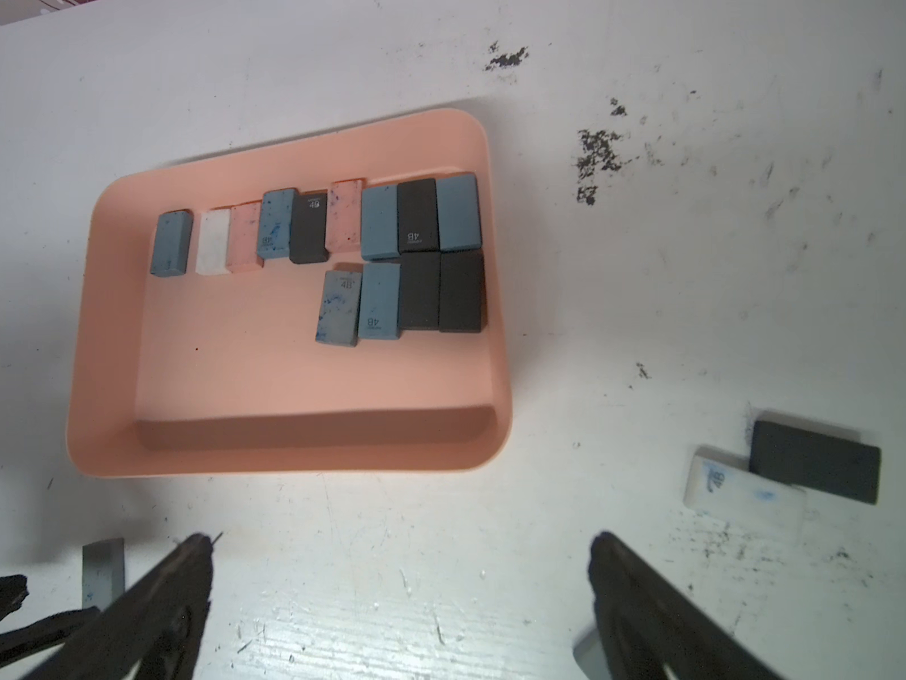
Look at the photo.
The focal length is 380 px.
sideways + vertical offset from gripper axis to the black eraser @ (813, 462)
Right by 19.4cm, then down by 4.2cm.

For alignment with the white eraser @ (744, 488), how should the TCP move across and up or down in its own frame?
Right by 16.5cm, then down by 5.5cm.

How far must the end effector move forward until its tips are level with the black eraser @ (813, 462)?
7.5cm.

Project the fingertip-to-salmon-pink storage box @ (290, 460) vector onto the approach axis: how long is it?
10.6cm.

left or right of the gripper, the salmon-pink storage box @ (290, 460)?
Left.

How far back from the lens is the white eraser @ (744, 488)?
18.4cm.

